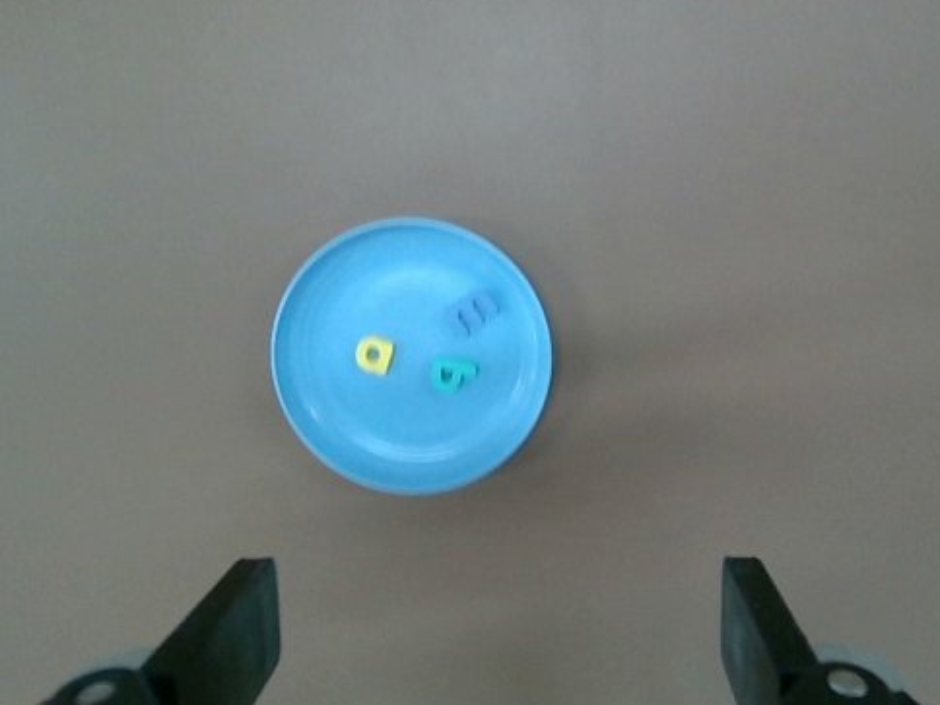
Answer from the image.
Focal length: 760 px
<question>How far should the end effector advance along its axis to be level with the blue plate seen at column 416, row 426, in m?</question>
<answer>0.390</answer>
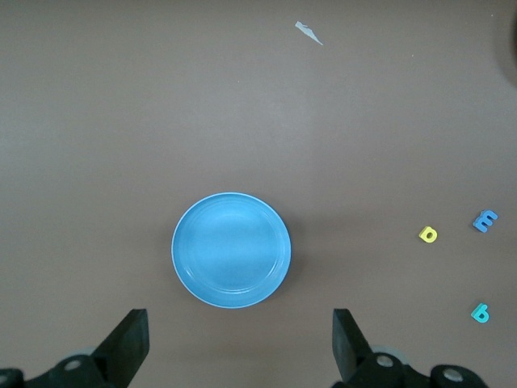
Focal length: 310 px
<question>How far should the end effector advance along its axis to be level with the blue plate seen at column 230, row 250, in m?</question>
<answer>0.370</answer>
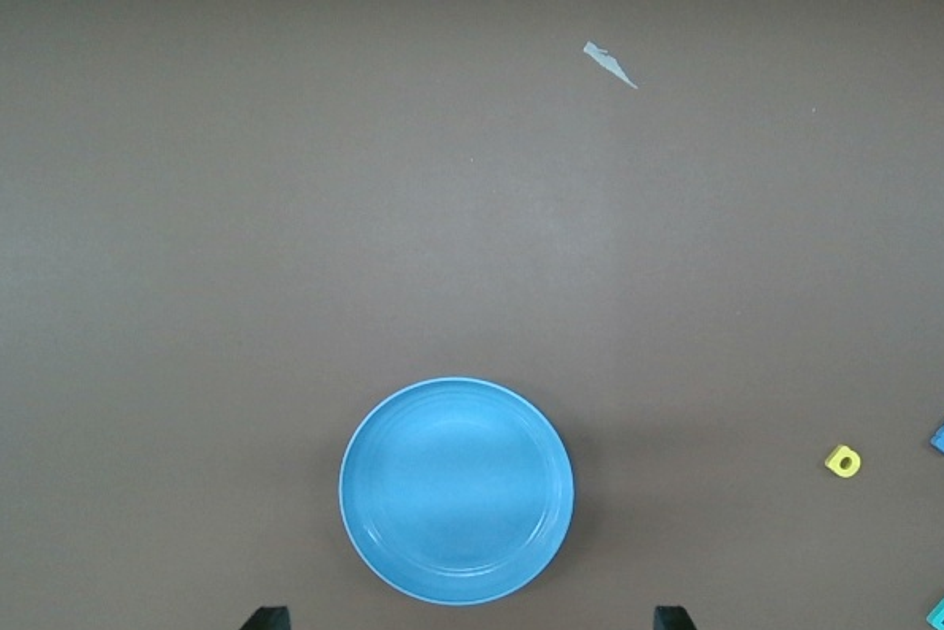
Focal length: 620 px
<question>How far should the end effector advance along its axis to be level with the blue plate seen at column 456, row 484, in m?</question>
<answer>0.370</answer>
